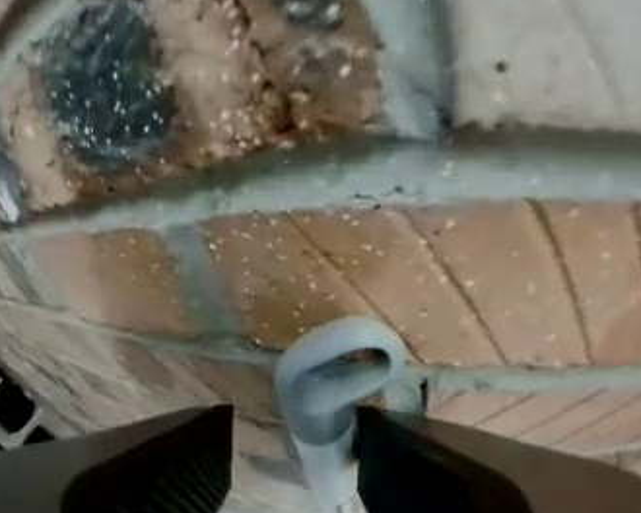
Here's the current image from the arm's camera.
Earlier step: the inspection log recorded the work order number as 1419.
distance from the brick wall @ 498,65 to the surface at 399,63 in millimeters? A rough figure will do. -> 15 mm.
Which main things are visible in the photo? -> Bricks with mortar, a grey looped object, gripper jaws
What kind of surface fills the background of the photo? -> The background is a brickwork surface with pale mortar joints.
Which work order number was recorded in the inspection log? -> 1419
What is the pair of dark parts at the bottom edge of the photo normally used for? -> Grasping and holding objects
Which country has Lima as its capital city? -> Lima is the capital city of Peru.
